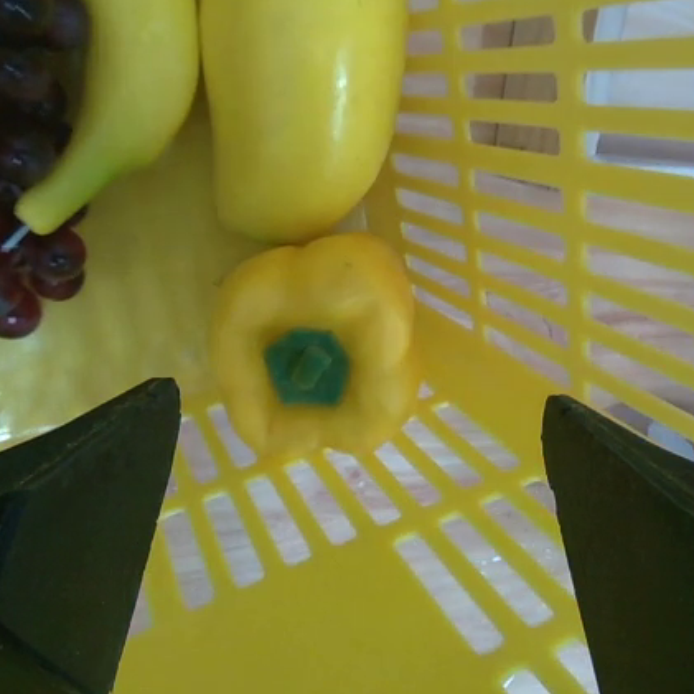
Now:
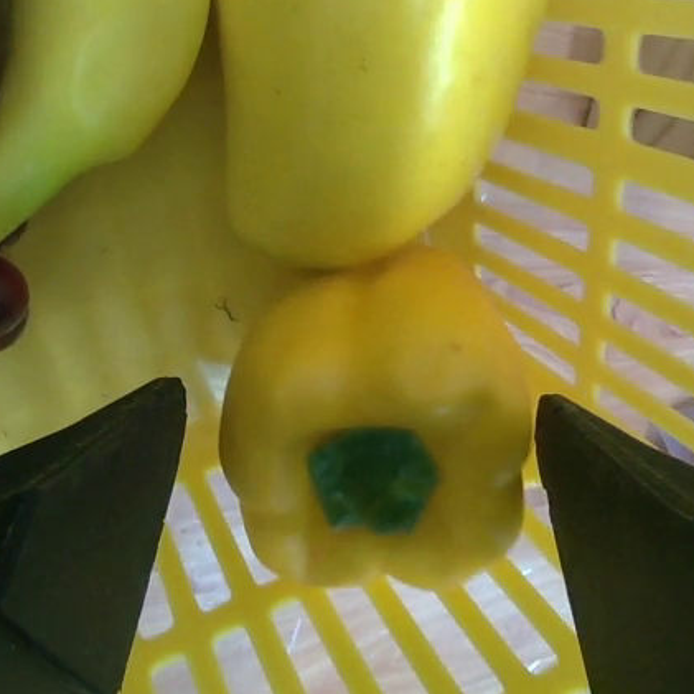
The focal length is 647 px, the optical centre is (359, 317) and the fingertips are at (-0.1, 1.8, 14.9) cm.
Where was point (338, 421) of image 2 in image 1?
[279, 322]
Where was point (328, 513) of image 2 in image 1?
[280, 394]
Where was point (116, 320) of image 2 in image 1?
[144, 290]
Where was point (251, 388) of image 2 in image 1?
[221, 305]
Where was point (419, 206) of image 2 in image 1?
[335, 192]
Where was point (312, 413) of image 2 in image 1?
[264, 321]
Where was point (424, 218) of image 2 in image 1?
[342, 203]
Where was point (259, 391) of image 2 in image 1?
[226, 304]
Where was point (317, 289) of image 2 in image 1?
[272, 250]
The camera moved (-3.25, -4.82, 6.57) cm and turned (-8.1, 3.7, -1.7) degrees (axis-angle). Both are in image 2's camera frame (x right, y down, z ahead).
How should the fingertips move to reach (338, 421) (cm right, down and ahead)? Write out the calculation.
Same point in image 1: (279, 322)
Lens distortion: small
Corrected for the turn = (279, 322) rotated by (8.1, -3.7, 1.7) degrees = (236, 227)
Parallax in y = 227 - 421 = -194 px
Pixels from centre = 227 - 317 = -90 px
Depth = (focal length · move down - pixels from centre · move ahead) / parallax = (647 · (-4.82) - (-90) · 6.57) / (-194) = (-3118.54 - (-591.3)) / (-194) = -2527.24 / (-194) = 13.0 cm
Right of the camera = (x - centre x) · depth / focal length = (338 - 359) · 13.0 / 647 = -0.4 cm
Down from the camera = (y - centre y) · depth / focal length = (421 - 317) · 13.0 / 647 = 2.1 cm
Offset = (right, down, depth) - fingertips = (-0.4, 2.1, 13.0) - (-0.1, 1.8, 14.9) = (-0.3, 0.3, -1.9) cm
Between the fingers? maybe
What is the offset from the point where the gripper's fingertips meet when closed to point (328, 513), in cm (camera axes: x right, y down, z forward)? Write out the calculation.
Same point in image 1: (280, 394)
Lens distortion: small
Corrected for the turn = (280, 394) rotated by (8.1, -3.7, 1.7) degrees = (237, 299)
Parallax in y = 299 - 513 = -214 px
Pixels from centre = 299 - 317 = -18 px
Depth = (focal length · move down - pixels from centre · move ahead) / parallax = (647 · (-4.82) - (-18) · 6.57) / (-214) = (-3118.54 - (-118.26)) / (-214) = -3000.28 / (-214) = 14.0 cm
Right of the camera = (x - centre x) · depth / focal length = (328 - 359) · 14.0 / 647 = -0.7 cm
Down from the camera = (y - centre y) · depth / focal length = (513 - 317) · 14.0 / 647 = 4.2 cm
Offset = (right, down, depth) - fingertips = (-0.7, 4.2, 14.0) - (-0.1, 1.8, 14.9) = (-0.6, 2.4, -0.9) cm
Between the fingers? yes
